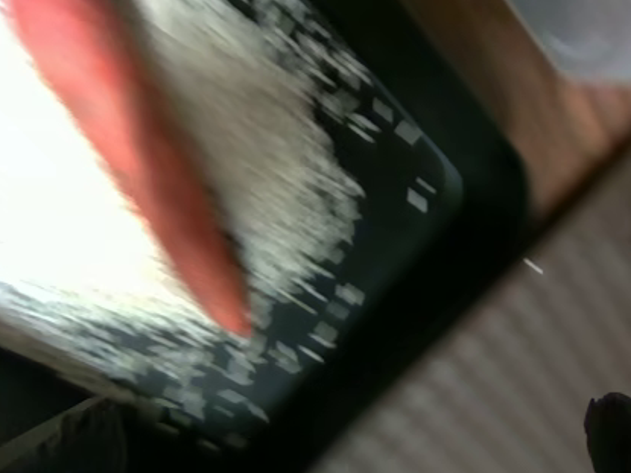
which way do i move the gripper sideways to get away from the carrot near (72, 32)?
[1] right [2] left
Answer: 1
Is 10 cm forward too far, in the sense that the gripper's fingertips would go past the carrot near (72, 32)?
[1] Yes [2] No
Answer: 1
